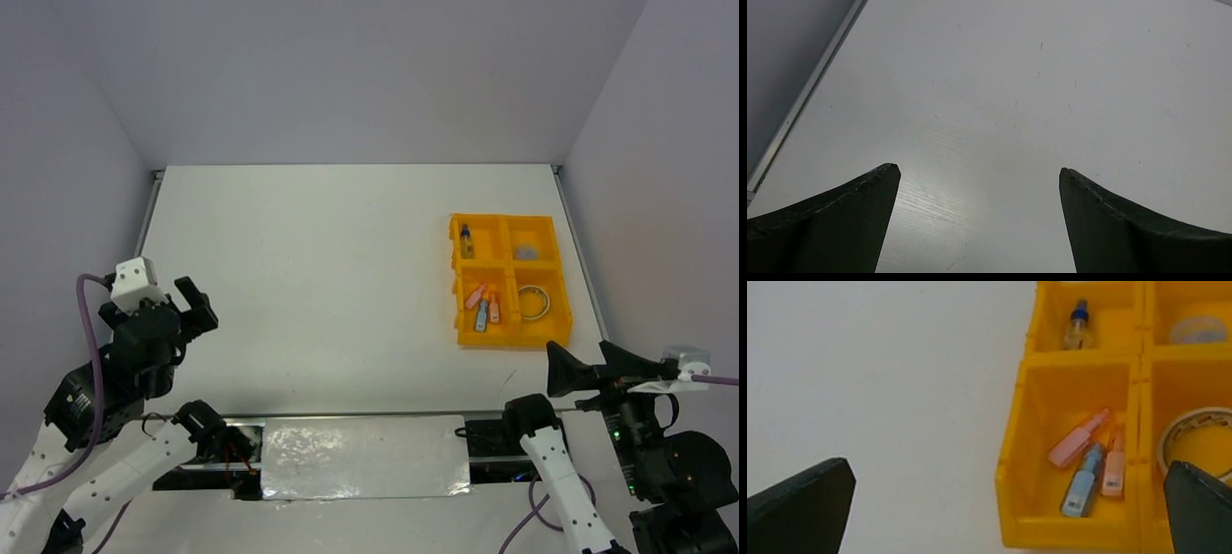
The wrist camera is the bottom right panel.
Q: what's the side-to-side gap from the fingers to the yellow tray at (1071, 532)
Answer in inches.
A: right: 1.7
Q: How far does the TCP still need to travel forward to reach the level of the yellow tray at (1071, 532), in inches? Digits only.
A: 5.4
